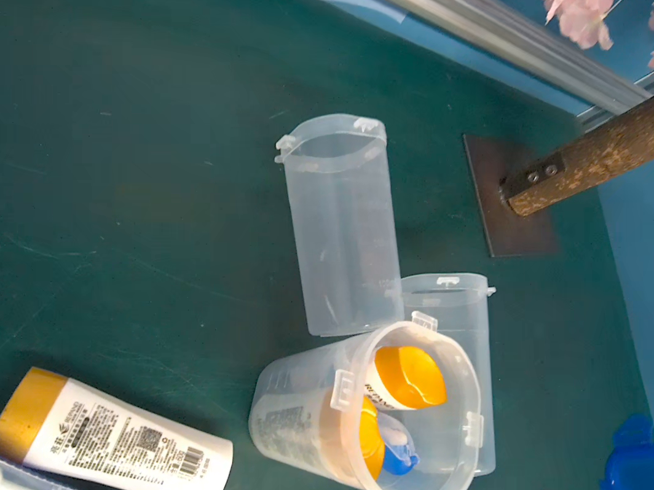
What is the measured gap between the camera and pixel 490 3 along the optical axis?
1.381 feet

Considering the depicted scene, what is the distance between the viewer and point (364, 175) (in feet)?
0.940

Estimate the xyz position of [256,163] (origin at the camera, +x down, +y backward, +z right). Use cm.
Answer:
(-5.8, -32.9, -5.5)

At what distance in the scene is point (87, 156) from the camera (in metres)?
0.269

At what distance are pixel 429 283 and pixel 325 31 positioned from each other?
25.1cm

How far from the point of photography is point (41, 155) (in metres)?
0.256

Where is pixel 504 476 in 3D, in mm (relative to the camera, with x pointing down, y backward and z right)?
(209, -382, 172)

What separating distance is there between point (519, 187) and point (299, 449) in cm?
38.0

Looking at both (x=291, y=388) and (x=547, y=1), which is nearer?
(x=291, y=388)

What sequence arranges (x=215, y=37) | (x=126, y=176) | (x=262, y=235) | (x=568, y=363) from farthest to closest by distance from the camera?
1. (x=568, y=363)
2. (x=215, y=37)
3. (x=262, y=235)
4. (x=126, y=176)

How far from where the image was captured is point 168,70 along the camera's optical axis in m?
0.312

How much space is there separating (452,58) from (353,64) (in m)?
0.157

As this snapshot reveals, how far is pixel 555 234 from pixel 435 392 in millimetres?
398

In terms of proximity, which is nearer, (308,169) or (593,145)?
(308,169)

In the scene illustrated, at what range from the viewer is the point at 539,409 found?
43.2 centimetres

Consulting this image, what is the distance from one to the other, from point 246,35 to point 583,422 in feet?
1.727

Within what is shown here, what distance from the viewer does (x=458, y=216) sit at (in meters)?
0.438

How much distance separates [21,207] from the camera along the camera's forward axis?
24.4 cm

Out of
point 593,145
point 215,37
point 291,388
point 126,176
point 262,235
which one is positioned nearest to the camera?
point 291,388

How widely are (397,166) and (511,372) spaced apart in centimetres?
23.3

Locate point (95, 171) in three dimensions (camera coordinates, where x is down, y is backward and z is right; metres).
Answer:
(-0.043, -0.269, -0.146)

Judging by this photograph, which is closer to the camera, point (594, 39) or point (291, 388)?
point (291, 388)

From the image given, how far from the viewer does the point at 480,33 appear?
428 millimetres
